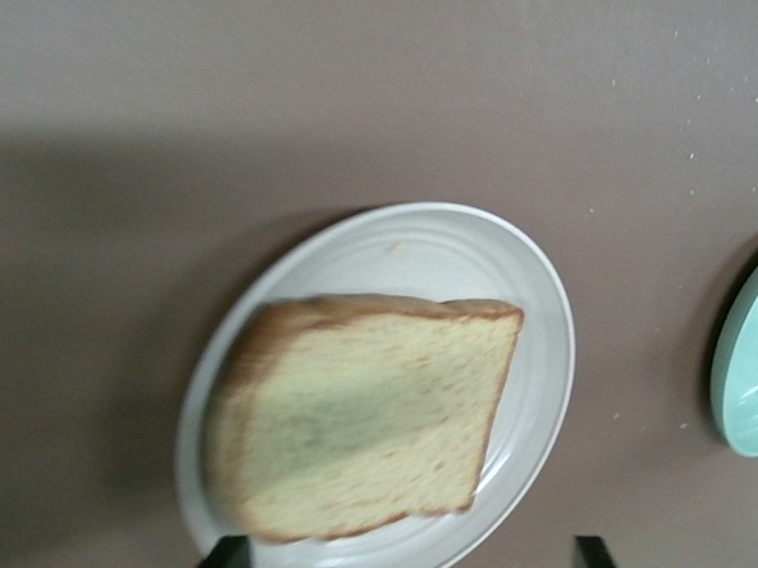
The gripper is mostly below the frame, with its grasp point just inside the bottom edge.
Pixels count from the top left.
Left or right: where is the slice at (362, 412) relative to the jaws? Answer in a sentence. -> I'd say left.
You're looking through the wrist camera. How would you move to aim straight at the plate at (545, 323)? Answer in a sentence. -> Slide 2.4 inches right and 2.0 inches up.
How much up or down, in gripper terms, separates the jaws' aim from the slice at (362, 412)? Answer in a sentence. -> Shift 0.6 inches up to line up.
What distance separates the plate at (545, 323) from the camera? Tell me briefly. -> 12.7 inches.
